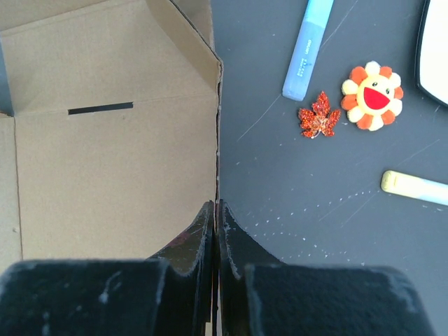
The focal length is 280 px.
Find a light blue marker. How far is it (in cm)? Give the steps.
Location: (316, 17)
Edge pixels: (296, 44), (318, 51)
Apparent size = √((318 − 296)² + (51 − 44)²) = 23 px
Actual size ≈ 2.2 cm
Depth = focal length × actual size ÷ apparent size = 280 × 2.2 ÷ 23 = 26.8 cm
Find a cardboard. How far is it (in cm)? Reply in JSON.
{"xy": [100, 183], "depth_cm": 23.2}
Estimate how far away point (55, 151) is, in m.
0.232
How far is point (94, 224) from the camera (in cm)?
23.4
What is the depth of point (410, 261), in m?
0.318
